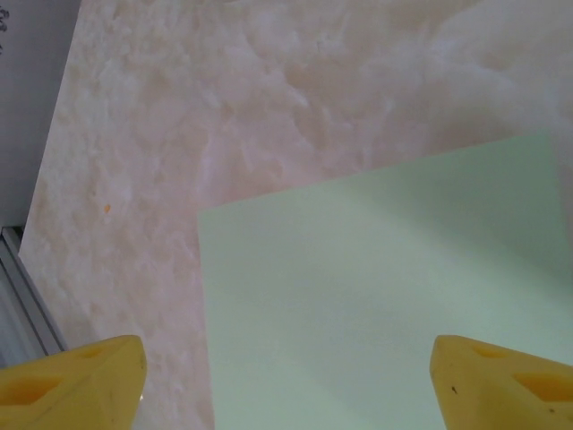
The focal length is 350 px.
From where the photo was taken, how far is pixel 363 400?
162 millimetres

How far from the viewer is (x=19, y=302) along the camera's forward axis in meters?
0.40

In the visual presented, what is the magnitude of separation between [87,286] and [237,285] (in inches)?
7.18

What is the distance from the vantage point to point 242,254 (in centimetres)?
20.7

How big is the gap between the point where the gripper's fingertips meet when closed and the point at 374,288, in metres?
0.08

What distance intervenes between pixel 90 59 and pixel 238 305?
0.880ft

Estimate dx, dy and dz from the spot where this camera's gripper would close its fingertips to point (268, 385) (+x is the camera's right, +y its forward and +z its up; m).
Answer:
(-0.011, 0.101, -0.057)

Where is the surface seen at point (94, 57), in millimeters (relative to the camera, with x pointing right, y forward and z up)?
(-172, 312, 144)

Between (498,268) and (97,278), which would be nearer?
(498,268)

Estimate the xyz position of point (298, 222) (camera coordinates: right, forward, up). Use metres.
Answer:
(0.006, 0.185, -0.002)

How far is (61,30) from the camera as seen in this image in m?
0.35

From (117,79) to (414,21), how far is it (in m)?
0.24

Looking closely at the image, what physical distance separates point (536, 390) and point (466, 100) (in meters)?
0.11

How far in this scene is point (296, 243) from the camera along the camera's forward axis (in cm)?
18.5

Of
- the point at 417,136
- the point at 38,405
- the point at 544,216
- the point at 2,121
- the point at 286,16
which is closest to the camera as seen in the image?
the point at 38,405

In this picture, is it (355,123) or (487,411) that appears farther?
(355,123)

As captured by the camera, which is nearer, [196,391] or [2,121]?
[196,391]

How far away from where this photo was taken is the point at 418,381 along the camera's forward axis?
0.488 feet

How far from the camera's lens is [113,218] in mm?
289

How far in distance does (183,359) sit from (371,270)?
0.487 ft

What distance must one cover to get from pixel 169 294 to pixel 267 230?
0.10 meters

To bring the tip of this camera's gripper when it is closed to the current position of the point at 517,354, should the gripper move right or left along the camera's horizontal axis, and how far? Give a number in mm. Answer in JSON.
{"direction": "right", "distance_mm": 50}

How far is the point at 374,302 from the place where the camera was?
6.32 inches

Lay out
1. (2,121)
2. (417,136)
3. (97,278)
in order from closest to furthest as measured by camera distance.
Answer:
(417,136) → (97,278) → (2,121)

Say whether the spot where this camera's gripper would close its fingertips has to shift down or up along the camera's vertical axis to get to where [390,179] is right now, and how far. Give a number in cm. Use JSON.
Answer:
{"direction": "up", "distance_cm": 5.3}

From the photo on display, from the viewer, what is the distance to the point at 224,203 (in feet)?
0.71

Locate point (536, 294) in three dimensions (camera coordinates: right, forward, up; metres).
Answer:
(0.090, 0.126, -0.027)
